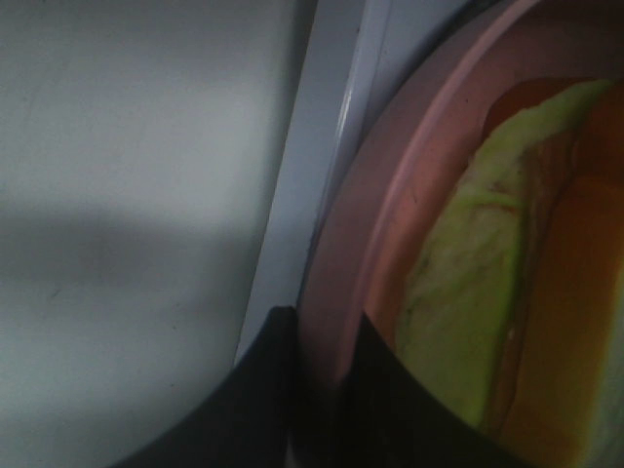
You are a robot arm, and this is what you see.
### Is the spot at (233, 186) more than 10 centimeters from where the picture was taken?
yes

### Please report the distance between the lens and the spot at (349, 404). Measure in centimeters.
8.6 centimeters or so.

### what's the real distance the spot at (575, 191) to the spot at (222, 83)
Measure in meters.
Around 0.107 meters, point to point.

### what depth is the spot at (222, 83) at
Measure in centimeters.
15.8 centimeters or so.

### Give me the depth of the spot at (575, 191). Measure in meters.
Roughly 0.118 meters.

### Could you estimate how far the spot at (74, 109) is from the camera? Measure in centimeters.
Somewhere near 13.9 centimeters.

